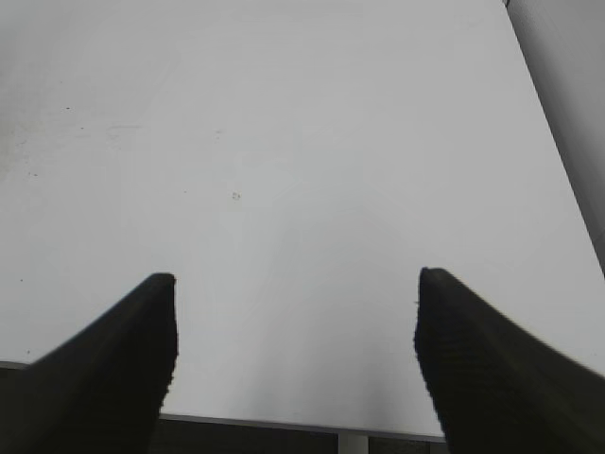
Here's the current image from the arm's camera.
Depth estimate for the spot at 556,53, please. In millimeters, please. 552 millimeters
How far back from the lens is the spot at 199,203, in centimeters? 41.1 centimeters
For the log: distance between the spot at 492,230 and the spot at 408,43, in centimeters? 27.9 centimeters
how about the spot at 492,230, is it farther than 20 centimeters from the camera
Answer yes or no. yes
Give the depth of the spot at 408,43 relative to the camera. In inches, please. 22.8 inches
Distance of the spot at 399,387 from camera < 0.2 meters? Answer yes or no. no
